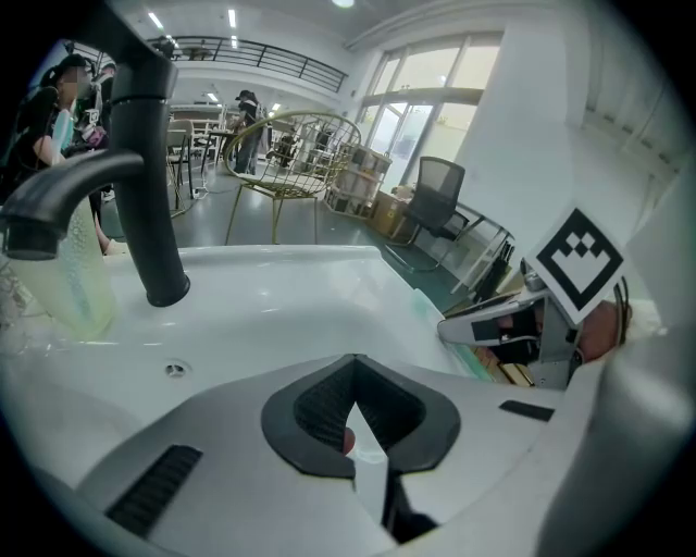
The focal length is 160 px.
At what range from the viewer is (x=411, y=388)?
0.066 metres

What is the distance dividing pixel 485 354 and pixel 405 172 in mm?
3083

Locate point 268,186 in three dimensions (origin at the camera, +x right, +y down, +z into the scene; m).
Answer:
(-0.290, -0.311, 0.493)

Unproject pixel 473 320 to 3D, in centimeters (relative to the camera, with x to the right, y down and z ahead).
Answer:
(12.0, 4.4, 13.8)

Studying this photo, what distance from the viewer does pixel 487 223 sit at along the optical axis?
5.104ft

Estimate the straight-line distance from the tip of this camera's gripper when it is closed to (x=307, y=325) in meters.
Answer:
0.068

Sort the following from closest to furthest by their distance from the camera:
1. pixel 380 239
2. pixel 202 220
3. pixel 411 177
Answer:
pixel 202 220 < pixel 380 239 < pixel 411 177

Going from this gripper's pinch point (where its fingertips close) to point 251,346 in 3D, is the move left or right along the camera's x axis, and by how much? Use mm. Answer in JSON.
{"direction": "left", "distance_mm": 99}

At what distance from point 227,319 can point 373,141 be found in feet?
15.082

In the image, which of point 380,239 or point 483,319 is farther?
point 380,239

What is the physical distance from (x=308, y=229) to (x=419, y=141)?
8.975 feet

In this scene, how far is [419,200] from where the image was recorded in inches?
54.95

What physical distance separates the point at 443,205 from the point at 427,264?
0.741 meters

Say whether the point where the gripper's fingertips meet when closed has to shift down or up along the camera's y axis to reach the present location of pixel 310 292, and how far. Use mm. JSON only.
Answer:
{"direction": "up", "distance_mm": 36}

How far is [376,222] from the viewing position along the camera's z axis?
2053 mm

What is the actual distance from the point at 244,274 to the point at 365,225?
6.716ft

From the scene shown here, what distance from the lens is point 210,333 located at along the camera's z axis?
121 millimetres

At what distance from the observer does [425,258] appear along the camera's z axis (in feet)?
6.224

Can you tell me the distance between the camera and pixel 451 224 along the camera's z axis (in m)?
1.475

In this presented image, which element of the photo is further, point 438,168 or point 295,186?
point 438,168

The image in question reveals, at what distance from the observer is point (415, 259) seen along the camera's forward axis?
5.767 feet

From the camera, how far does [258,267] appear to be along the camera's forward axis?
17.8cm

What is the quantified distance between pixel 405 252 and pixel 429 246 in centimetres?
54.7

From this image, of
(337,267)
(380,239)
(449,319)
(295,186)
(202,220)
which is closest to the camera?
(449,319)

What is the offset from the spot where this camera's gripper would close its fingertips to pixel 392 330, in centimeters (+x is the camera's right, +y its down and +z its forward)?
(3.7, 0.7, 6.7)

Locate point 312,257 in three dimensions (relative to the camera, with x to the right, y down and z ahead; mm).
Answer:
(-53, -26, 220)

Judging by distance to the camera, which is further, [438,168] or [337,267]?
[438,168]
